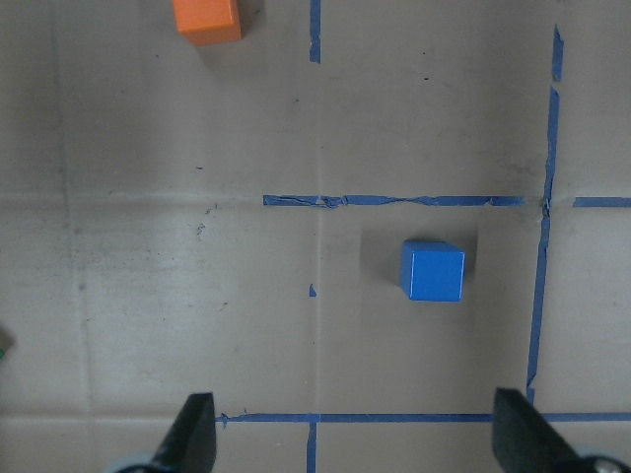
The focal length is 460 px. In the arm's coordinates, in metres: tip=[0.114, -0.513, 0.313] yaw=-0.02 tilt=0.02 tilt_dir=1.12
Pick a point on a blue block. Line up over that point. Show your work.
Blue block: pixel (432, 265)
Where the gripper would land: (327, 264)
Error right in the picture ≈ 0.095 m
Error up in the picture ≈ 0.005 m
Picture right, in the arm's axes = (cos(yaw), sin(yaw)) = (cos(-0.02), sin(-0.02)) = (1.000, -0.020)
Picture up, in the arm's axes = (-sin(yaw), cos(yaw)) = (0.020, 1.000)
Move = error right × picture right + error up × picture up = 0.095 × (1.000, -0.020) + 0.005 × (0.020, 1.000) = (0.095, 0.003) m
Target = tip + move = (0.114, -0.513) + (0.095, 0.003) = (0.209, -0.510) m
Length of the move = √(0.095² + 0.003²) = 0.095 m
Lined up to begin with (within 0.02 m)? 0.095 ≥ 0.02, so no
